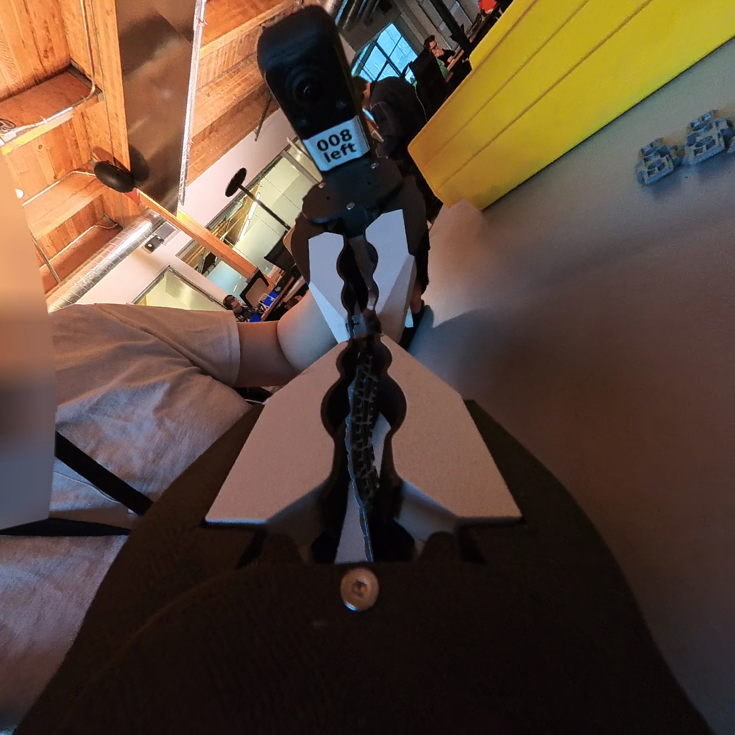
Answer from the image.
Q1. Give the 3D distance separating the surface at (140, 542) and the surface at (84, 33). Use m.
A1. 4.582 metres

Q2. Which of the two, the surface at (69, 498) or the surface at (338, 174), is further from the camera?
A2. the surface at (69, 498)

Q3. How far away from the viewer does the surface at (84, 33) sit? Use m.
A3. 2.702 metres

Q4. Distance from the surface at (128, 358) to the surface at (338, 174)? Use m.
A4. 0.314 metres

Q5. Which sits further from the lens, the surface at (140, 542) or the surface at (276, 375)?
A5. the surface at (276, 375)

